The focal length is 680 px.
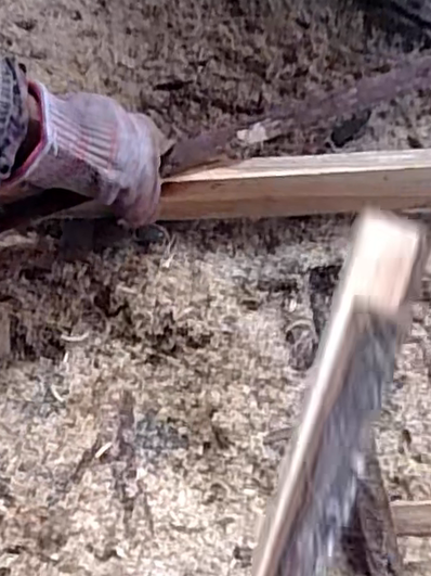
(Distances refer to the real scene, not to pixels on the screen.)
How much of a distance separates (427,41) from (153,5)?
0.223 meters

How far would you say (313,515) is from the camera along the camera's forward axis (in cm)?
21.8

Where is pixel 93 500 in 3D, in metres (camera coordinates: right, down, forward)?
(-0.075, 0.128, 0.411)

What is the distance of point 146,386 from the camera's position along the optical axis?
1.465ft

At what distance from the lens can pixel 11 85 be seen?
344 mm

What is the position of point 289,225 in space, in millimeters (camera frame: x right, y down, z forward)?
(49, -45, 483)

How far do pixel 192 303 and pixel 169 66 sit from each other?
207 millimetres

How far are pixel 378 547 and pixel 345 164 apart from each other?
23.2 cm

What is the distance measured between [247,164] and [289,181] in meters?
0.030

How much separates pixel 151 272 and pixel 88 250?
48mm

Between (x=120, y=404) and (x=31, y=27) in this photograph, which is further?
(x=31, y=27)

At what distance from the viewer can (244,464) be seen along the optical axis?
0.427 meters

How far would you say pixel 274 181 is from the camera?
448 millimetres

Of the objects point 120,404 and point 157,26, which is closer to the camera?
point 120,404

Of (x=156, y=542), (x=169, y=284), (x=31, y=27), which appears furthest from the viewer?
(x=31, y=27)

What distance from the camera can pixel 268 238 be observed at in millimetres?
482

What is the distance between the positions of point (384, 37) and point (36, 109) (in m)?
0.328

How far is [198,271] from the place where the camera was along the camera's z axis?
1.505ft

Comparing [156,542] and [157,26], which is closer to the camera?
[156,542]

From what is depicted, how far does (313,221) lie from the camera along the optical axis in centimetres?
48.3

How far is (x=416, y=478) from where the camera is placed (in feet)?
1.408

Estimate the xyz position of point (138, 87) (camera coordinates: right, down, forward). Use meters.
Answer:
(-0.062, -0.157, 0.524)

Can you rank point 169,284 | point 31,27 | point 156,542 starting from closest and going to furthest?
point 156,542, point 169,284, point 31,27
